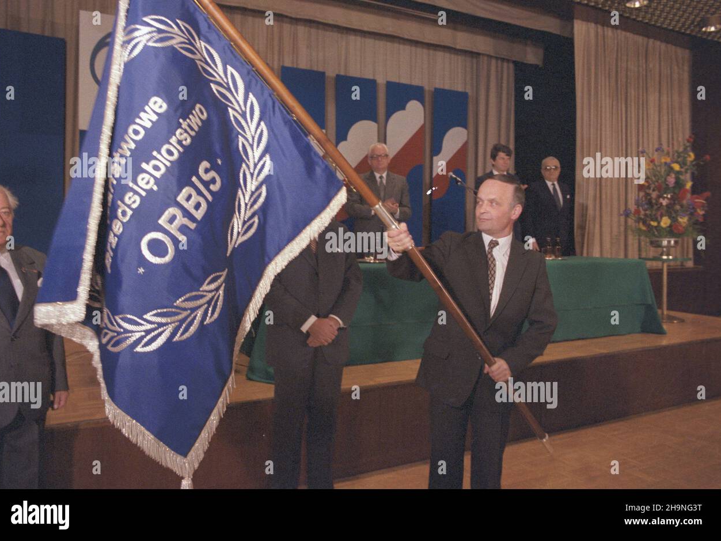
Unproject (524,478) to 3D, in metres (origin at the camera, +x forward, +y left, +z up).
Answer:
(3.28, -0.87, -1.10)

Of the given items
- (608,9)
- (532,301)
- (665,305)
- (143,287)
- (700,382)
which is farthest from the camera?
(608,9)

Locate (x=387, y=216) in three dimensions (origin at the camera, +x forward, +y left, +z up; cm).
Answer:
(174, -8, 15)

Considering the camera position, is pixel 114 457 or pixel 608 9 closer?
pixel 114 457

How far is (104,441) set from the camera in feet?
8.45

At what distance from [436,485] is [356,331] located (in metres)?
1.59

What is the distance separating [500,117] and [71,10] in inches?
197

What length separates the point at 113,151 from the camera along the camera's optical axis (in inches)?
63.8

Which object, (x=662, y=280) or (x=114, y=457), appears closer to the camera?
(x=114, y=457)

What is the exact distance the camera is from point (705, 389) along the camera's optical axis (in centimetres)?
473

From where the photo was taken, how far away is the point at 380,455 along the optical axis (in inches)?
130

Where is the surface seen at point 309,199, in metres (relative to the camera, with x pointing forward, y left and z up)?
(1.80, 0.15, 0.21)

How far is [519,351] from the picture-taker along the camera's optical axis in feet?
7.25

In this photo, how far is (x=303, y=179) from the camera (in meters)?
1.80

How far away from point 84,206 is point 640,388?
3998 millimetres

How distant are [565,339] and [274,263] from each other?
3.35 m

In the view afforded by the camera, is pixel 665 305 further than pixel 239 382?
Yes

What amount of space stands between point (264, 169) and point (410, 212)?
3.06 m

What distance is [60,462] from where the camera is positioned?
250 cm

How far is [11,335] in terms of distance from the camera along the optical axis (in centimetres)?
209

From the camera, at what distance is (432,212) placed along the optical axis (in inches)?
284

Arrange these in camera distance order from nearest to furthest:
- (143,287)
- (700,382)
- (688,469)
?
(143,287) → (688,469) → (700,382)

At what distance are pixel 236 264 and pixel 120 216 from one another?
1.12ft
